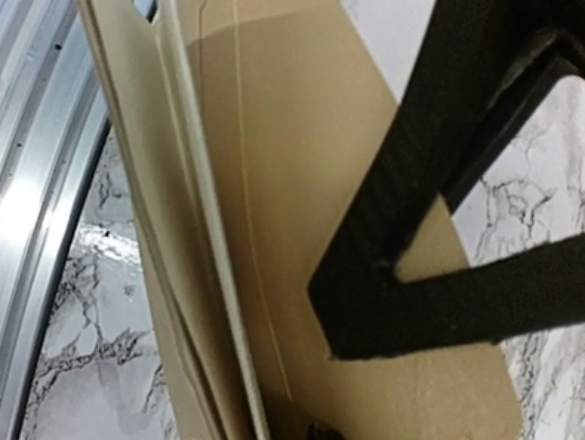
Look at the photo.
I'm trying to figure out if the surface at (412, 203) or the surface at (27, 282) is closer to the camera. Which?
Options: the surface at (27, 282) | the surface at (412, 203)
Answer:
the surface at (412, 203)
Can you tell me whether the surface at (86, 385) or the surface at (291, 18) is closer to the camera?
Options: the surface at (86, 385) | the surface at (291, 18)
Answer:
the surface at (291, 18)
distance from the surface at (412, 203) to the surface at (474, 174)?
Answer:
17 mm
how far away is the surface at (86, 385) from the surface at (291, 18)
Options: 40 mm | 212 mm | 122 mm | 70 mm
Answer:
212 mm
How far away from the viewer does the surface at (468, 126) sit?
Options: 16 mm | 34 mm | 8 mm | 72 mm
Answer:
72 mm
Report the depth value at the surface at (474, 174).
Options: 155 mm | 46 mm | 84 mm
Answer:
84 mm
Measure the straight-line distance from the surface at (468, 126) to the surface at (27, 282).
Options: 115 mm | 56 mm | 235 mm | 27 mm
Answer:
235 mm
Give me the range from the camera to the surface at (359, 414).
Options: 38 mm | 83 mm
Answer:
83 mm
